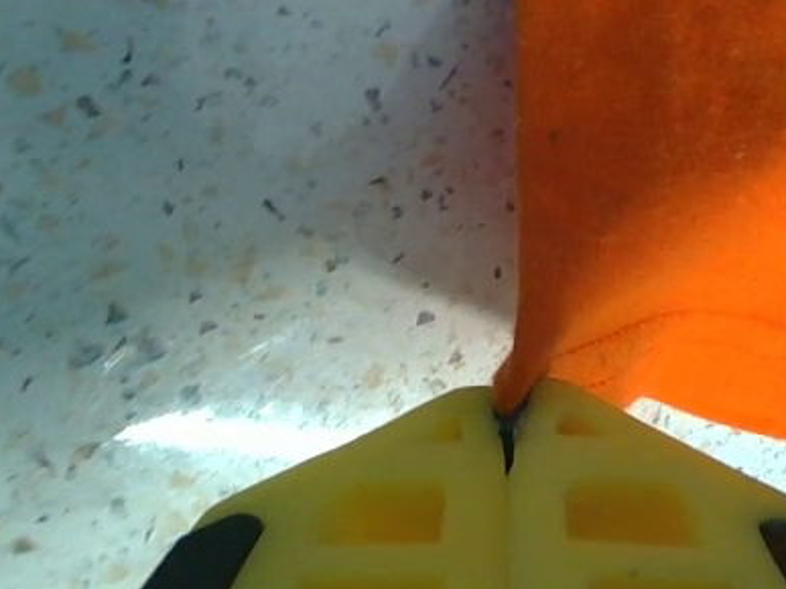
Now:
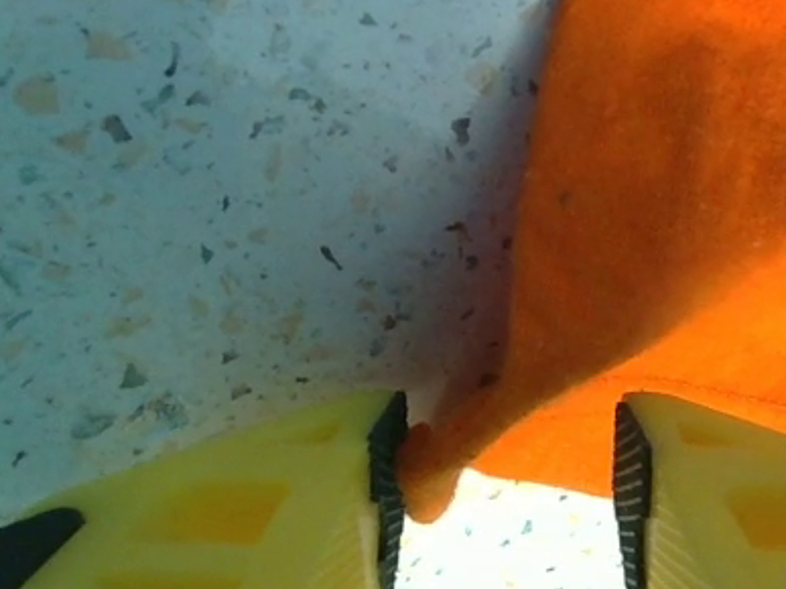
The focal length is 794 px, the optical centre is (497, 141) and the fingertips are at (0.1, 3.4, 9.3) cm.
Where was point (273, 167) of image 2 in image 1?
[217, 134]
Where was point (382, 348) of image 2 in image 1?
[326, 288]
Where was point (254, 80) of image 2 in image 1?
[195, 63]
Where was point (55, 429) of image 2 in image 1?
[55, 359]
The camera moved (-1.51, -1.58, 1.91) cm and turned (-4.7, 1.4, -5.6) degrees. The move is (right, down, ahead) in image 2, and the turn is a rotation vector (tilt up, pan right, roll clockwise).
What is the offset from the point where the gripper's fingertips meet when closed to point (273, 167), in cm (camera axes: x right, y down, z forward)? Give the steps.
Match in image 1: (217, 134)
Lens distortion: small
Without the rotation = (217, 134) rotated by (4.7, -1.4, 5.6) degrees = (199, 40)
Disparity in y = 40 - 167 = -127 px
Pixels from centre = 40 - 141 = -101 px
Depth = (focal length * move down - pixels from centre * move ahead) / disparity = (794 * (-1.58) - (-101) * 1.91) / (-127) = (-1254.52 - (-192.91)) / (-127) = -1061.61 / (-127) = 8.4 cm
Right of the camera = (x - centre x) * depth / focal length = (273 - 497) * 8.4 / 794 = -2.4 cm
Down from the camera = (y - centre y) * depth / focal length = (167 - 141) * 8.4 / 794 = 0.3 cm
From the fingertips = (right, down, depth) - fingertips = (-2.4, 0.3, 8.4) - (0.1, 3.4, 9.3) = (-2.5, -3.1, -0.9) cm
If I closed now, would that point be between the fingertips? no
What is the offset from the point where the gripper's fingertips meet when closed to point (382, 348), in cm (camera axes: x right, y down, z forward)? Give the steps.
Match in image 1: (326, 288)
Lens distortion: small
Without the rotation = (326, 288) rotated by (4.7, -1.4, 5.6) degrees = (297, 204)
Disparity in y = 204 - 348 = -144 px
Pixels from centre = 204 - 141 = 63 px
Depth = (focal length * move down - pixels from centre * move ahead) / disparity = (794 * (-1.58) - 63 * 1.91) / (-144) = (-1254.52 - 120.33) / (-144) = -1374.85 / (-144) = 9.5 cm
Right of the camera = (x - centre x) * depth / focal length = (382 - 497) * 9.5 / 794 = -1.4 cm
Down from the camera = (y - centre y) * depth / focal length = (348 - 141) * 9.5 / 794 = 2.5 cm
From the fingertips = (right, down, depth) - fingertips = (-1.4, 2.5, 9.5) - (0.1, 3.4, 9.3) = (-1.5, -0.9, 0.2) cm
If I closed now, would that point be between the fingertips? maybe
